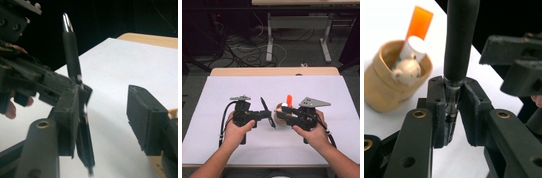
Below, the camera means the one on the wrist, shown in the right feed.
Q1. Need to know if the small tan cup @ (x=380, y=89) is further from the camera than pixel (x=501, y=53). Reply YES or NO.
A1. YES

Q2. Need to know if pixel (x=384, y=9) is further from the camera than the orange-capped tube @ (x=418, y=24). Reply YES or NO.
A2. YES

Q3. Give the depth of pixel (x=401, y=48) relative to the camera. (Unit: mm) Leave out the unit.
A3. 223

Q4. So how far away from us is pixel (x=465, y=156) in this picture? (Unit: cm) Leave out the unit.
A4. 27.4

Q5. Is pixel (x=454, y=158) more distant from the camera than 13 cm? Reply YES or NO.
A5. YES

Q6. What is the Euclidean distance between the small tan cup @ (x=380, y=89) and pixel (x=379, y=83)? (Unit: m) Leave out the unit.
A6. 0.008

